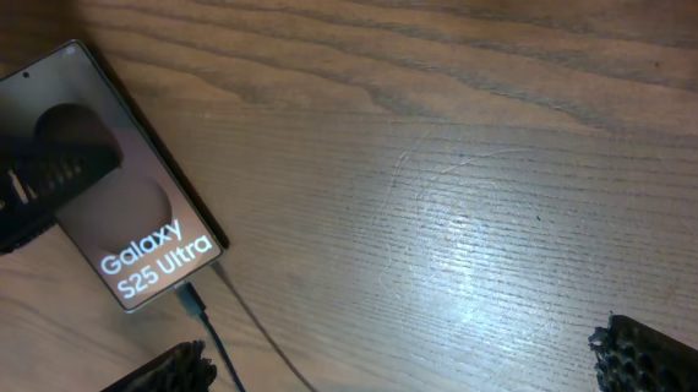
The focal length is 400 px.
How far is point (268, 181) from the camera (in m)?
0.24
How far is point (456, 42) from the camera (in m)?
0.17
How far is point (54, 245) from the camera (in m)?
0.36
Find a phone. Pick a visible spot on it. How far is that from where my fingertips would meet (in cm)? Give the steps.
Where the fingertips would meet: pixel (387, 364), depth ≈ 9.5 cm
Phone: pixel (137, 228), depth ≈ 27.1 cm
Forward = object depth − fingertip depth = 27.1 − 9.5 = 17.6 cm
Right of the fingertips ≈ -17.2 cm
Down from the fingertips ≈ -2.8 cm
Distance = √(forward² + right² + down²) = √(17.6² + (-17.2)² + (-2.8)²) = 24.8 cm
